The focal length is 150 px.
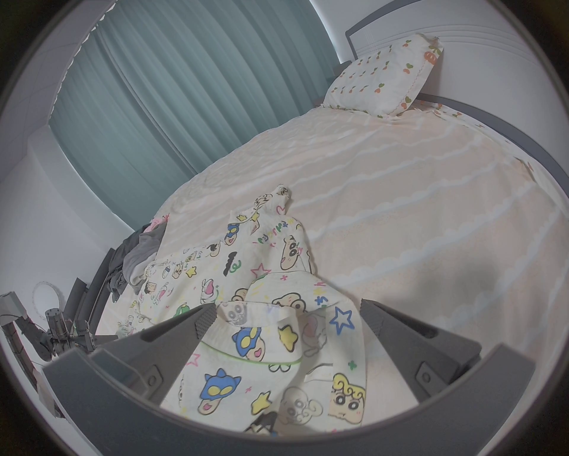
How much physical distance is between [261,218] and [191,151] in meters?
1.556

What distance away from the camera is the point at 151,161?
1.249 m

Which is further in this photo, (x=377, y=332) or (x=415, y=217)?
(x=415, y=217)

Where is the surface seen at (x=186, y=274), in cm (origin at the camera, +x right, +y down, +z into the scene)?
(-19.1, 9.1, 26.3)

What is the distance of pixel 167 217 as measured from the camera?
70.9cm

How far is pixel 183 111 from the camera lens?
1010mm

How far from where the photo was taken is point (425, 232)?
0.454 ft

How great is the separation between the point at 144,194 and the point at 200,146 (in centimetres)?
103.4

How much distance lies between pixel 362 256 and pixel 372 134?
0.339 m

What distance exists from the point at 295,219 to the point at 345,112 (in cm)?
62.6

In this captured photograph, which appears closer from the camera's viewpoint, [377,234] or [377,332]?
[377,332]

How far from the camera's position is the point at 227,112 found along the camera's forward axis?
1.100 m

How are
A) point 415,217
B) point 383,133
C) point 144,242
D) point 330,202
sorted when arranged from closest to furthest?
point 415,217 → point 330,202 → point 383,133 → point 144,242

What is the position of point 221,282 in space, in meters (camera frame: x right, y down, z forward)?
(-0.102, 0.088, 0.232)

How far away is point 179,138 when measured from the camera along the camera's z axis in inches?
45.96

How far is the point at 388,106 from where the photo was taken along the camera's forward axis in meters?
0.341

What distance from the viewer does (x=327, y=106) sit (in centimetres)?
76.4

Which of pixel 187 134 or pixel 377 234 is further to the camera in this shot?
pixel 187 134

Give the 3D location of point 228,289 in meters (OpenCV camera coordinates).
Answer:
(-0.075, 0.082, 0.190)

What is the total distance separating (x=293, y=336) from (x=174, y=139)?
177.4 cm

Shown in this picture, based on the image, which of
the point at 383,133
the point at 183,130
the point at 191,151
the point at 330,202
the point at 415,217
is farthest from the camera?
the point at 191,151

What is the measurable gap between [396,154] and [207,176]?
1000mm

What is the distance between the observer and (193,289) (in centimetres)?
25.3
